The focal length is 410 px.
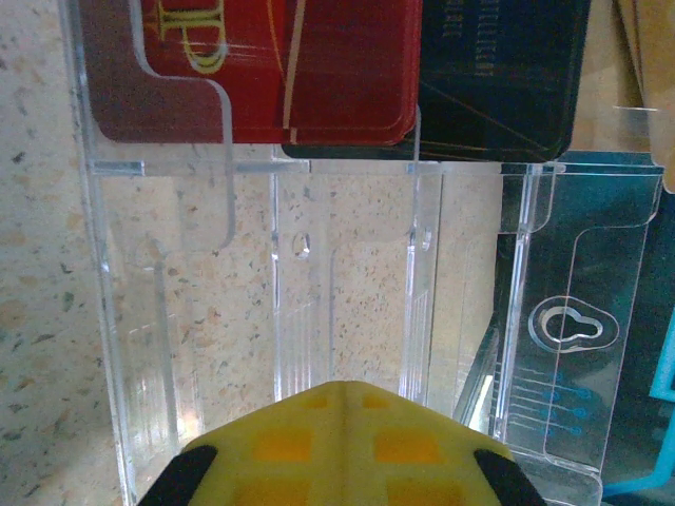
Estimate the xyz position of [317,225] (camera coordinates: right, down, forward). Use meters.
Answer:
(-0.007, -0.010, 0.147)

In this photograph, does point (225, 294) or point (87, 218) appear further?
point (225, 294)

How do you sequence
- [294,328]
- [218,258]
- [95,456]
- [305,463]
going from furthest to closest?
1. [294,328]
2. [218,258]
3. [95,456]
4. [305,463]

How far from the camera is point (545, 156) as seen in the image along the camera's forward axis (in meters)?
0.077

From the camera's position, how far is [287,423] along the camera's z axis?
0.070m

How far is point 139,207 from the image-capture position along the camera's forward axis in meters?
0.086

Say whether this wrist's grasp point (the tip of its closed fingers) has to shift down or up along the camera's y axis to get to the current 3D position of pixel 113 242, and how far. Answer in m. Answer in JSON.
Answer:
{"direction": "up", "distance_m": 0.036}

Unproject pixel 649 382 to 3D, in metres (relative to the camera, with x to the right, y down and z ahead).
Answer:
(0.406, 0.169, 0.529)

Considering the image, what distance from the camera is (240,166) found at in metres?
0.110

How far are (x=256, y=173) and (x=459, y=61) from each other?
0.062 meters

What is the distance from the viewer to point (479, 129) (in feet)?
0.254

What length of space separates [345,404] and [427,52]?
66mm

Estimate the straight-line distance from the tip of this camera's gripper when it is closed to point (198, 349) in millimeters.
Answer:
40

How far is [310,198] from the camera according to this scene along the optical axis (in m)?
0.141

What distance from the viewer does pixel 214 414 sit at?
0.113m

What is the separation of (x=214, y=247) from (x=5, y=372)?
0.157ft

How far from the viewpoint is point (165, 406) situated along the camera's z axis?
0.098 metres

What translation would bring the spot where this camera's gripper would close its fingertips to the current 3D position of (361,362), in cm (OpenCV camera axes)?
(1.0, 1.8, 10.2)

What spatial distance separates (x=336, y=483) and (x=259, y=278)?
0.248 feet

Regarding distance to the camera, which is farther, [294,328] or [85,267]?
[294,328]

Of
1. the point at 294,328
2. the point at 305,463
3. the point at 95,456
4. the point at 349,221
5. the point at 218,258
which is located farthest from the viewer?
the point at 349,221

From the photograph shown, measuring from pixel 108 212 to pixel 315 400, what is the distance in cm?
5.5

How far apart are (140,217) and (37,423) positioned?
0.042 meters

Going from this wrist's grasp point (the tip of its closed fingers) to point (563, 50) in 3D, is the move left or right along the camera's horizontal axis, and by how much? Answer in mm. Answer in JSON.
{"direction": "right", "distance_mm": 39}

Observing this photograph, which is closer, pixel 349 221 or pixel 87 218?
pixel 87 218

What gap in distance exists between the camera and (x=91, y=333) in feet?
0.262

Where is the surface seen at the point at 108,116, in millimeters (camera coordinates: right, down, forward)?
(-39, -23, 70)
